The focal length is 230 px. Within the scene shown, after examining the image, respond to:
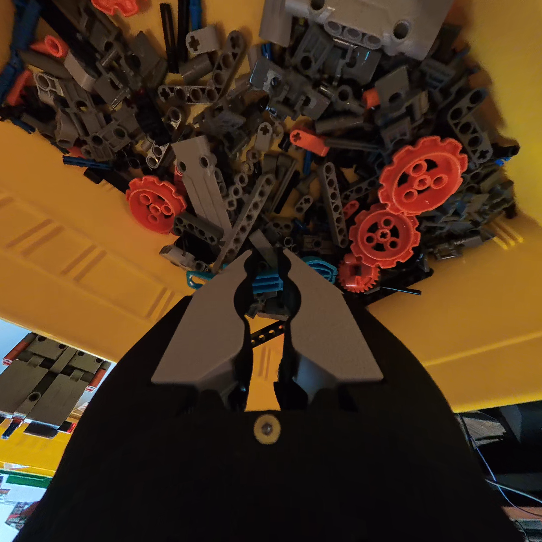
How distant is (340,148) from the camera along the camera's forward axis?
0.126m

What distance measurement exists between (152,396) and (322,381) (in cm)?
4.7

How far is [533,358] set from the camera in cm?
11.1

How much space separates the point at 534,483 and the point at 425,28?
1561 mm

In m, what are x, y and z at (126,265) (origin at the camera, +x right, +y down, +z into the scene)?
(-0.090, -0.004, 0.142)

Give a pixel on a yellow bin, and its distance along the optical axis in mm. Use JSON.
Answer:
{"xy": [88, 264], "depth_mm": 128}

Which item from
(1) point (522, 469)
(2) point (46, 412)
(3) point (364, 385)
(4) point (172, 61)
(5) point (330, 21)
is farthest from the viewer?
(1) point (522, 469)

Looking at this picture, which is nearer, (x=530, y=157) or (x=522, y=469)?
(x=530, y=157)

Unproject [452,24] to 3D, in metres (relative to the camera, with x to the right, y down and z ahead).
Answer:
(0.070, -0.095, 0.088)

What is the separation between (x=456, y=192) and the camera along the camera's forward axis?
13.3cm

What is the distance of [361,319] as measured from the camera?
0.084 m

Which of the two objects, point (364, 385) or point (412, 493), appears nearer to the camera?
point (412, 493)

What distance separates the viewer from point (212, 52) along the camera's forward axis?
11.1 cm

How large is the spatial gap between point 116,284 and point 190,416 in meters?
0.112

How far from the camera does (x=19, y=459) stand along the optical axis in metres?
0.504

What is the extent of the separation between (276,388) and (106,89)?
0.701ft

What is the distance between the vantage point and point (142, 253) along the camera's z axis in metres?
0.152

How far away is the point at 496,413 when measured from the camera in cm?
153.0
